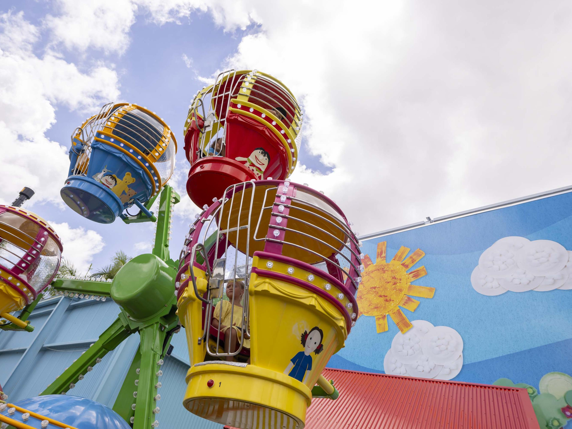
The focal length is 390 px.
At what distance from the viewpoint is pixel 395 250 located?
636 inches

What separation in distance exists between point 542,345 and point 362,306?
6.21m

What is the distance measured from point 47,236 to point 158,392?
5604 millimetres

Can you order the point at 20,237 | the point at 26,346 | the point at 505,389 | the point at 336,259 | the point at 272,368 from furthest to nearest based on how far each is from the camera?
the point at 26,346, the point at 505,389, the point at 20,237, the point at 336,259, the point at 272,368

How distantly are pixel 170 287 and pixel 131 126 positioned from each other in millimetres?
3183

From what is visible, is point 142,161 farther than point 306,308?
Yes

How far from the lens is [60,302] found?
1296 centimetres

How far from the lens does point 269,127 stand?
539 cm

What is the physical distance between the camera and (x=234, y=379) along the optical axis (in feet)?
9.85

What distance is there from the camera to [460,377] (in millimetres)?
12254

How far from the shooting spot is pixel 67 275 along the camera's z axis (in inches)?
640

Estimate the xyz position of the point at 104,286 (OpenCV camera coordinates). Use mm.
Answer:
(-2944, 1166, 6418)

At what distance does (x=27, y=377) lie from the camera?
1211cm

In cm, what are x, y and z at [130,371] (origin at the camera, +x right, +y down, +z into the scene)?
(-193, 195, 493)

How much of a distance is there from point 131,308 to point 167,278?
22.1 inches

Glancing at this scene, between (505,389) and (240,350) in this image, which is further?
(505,389)

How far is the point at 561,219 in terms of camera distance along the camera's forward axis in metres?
12.6

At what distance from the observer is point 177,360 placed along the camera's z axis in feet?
35.5

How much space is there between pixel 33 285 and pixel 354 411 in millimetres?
7433

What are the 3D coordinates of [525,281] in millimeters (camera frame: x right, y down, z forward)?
(7508, 2083, 12315)

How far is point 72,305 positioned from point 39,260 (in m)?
8.00

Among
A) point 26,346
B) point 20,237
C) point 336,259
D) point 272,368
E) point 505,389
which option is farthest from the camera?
point 26,346
